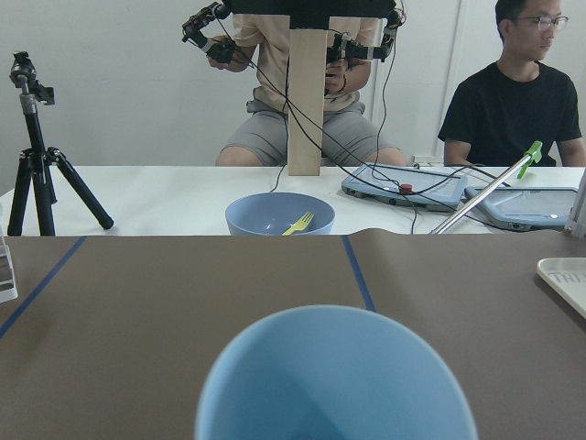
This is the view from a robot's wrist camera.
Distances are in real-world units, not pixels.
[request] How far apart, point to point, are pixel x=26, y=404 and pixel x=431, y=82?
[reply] 252.2 cm
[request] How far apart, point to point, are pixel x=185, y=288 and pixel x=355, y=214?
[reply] 56.4 cm
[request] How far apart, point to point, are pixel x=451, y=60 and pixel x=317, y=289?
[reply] 229.3 cm
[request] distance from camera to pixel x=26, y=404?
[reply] 36.3 cm
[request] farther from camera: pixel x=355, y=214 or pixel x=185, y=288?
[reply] Pixel x=355, y=214
